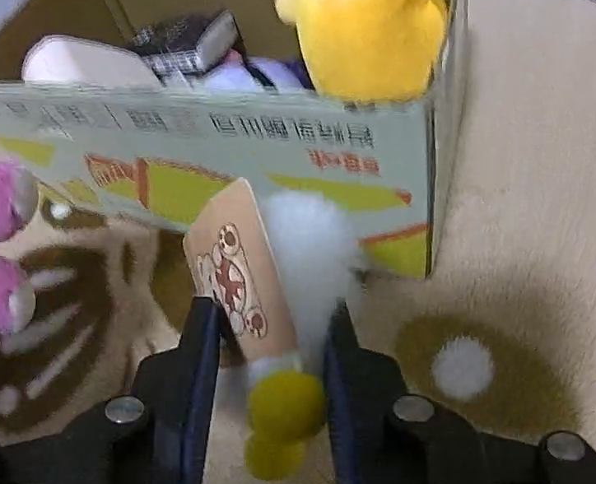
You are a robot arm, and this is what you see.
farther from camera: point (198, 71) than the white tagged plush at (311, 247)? yes
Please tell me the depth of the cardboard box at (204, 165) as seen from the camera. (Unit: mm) 199 millimeters
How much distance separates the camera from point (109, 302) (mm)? 265 millimeters
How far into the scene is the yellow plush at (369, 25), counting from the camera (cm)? 21.7 centimeters
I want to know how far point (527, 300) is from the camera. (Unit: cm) 21.6 centimeters
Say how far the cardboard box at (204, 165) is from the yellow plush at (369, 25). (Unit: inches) 3.9 inches
